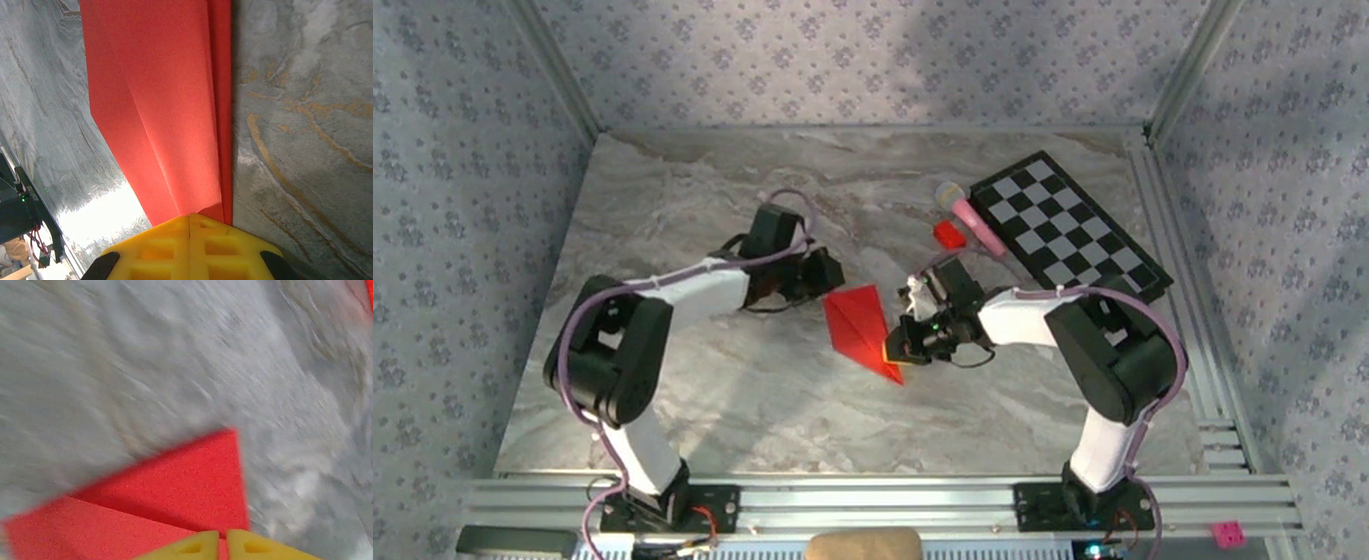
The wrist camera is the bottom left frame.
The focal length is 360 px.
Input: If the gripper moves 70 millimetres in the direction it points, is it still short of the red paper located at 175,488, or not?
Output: no
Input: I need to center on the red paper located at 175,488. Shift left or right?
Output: left
